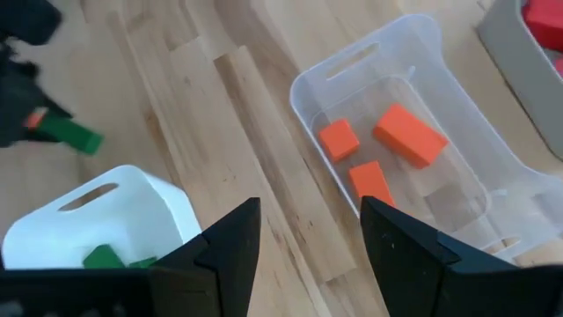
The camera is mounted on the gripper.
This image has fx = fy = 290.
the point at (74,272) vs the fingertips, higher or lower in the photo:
Lower
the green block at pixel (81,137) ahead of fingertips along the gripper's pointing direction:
18 centimetres
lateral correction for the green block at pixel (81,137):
Left: 22 centimetres
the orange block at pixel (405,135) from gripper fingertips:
19 centimetres
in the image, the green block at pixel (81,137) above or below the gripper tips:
Above
